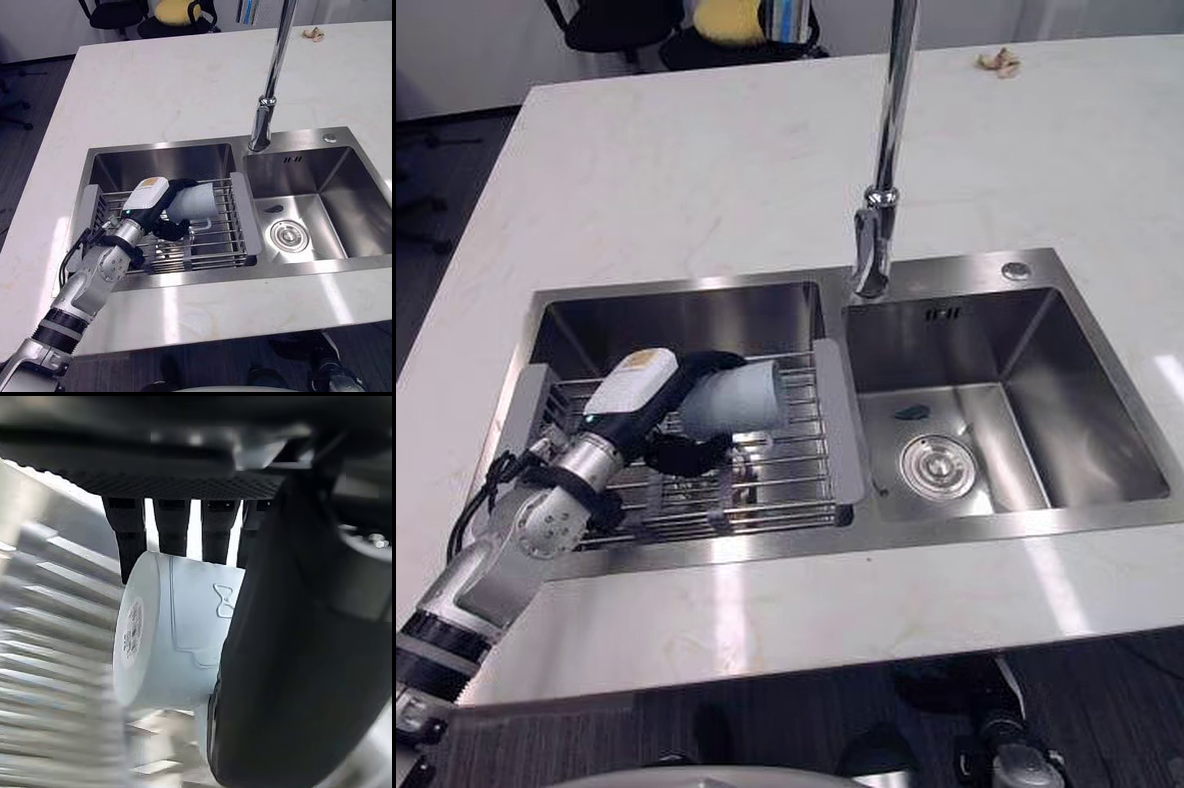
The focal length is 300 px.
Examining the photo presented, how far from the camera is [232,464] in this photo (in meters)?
0.052

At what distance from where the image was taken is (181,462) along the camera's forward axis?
0.052m

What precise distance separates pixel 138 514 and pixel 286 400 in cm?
8.9

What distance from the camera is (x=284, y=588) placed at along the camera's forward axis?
0.167ft

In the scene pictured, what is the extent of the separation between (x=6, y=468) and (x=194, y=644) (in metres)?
0.232

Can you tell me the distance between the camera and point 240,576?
11.0 cm

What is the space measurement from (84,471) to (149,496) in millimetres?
19

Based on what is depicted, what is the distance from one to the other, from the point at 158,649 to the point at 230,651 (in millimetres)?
33

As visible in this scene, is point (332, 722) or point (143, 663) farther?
point (143, 663)

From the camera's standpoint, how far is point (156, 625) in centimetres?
9.5

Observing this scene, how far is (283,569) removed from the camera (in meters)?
0.051

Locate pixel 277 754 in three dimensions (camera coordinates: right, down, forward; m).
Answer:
(0.018, 0.035, 0.065)

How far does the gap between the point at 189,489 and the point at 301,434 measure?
0.105 feet

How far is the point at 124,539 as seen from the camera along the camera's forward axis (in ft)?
0.475

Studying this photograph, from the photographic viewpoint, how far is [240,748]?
6.8 centimetres

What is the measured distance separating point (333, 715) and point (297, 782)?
25mm

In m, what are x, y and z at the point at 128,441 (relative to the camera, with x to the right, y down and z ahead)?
(-0.011, -0.024, 0.048)

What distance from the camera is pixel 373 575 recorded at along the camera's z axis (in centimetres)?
4.4

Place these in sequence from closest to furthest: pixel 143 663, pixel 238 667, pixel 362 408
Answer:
pixel 362 408, pixel 238 667, pixel 143 663

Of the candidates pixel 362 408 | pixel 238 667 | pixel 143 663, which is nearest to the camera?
pixel 362 408

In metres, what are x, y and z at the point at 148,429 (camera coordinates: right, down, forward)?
(-0.007, -0.024, 0.045)

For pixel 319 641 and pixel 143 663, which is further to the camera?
pixel 143 663
